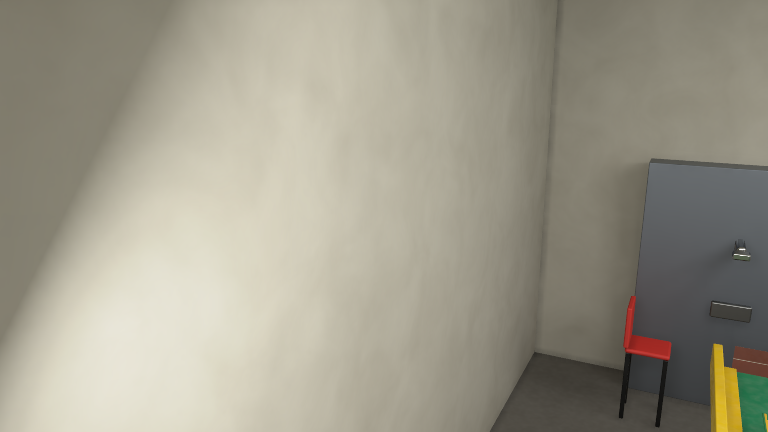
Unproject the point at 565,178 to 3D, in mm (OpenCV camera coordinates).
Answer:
(1261, -261, 4282)

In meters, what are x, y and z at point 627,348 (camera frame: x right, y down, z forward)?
(1.469, 0.799, 3.719)

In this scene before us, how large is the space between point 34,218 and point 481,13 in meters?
2.201

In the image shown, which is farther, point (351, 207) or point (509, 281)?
point (509, 281)

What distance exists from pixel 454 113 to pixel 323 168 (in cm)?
102.3

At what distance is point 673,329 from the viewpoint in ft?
12.993

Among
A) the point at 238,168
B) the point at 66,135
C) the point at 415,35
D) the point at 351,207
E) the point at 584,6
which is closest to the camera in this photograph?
the point at 66,135

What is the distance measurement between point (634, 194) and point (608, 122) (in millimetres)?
510

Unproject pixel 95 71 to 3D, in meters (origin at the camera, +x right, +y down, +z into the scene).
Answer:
(-0.477, -0.239, 1.019)

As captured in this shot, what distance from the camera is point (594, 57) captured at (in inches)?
158.11

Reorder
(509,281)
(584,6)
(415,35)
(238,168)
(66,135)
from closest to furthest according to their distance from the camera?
(66,135), (238,168), (415,35), (509,281), (584,6)

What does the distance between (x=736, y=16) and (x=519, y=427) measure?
2.758 meters

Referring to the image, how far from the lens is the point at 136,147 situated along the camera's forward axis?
3.648ft

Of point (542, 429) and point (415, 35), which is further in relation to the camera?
point (542, 429)

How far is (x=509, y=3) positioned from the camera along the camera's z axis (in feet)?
10.090

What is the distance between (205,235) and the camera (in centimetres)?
129.9

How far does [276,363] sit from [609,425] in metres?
2.882

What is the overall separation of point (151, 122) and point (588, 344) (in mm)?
4017

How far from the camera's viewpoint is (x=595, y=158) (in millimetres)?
4161

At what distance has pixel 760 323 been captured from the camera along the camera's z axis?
3723mm

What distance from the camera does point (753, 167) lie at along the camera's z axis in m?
3.615

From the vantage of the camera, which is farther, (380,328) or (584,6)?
(584,6)

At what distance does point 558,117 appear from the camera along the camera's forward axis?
13.803ft
